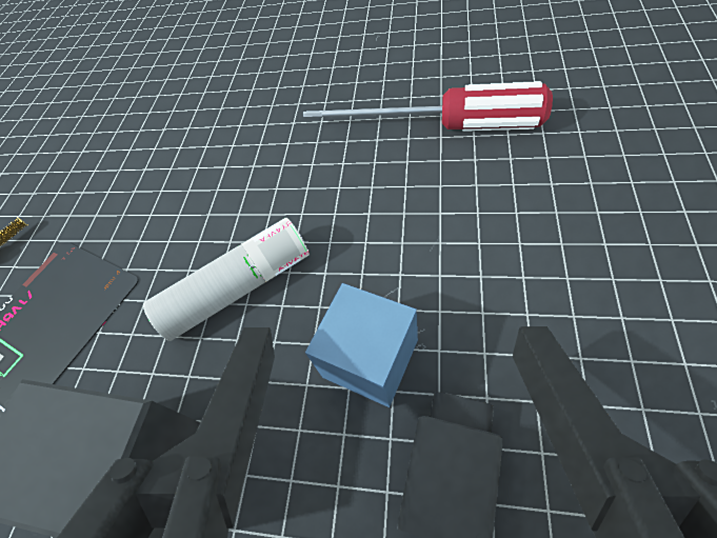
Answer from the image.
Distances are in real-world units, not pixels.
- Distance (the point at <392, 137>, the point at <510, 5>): 12.7 cm.
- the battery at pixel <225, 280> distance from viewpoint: 16.0 cm.
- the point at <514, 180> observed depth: 18.7 cm.
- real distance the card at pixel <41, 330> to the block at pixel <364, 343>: 14.8 cm.
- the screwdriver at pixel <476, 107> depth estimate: 19.1 cm.
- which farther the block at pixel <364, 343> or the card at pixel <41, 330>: The card.
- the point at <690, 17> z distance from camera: 22.7 cm.
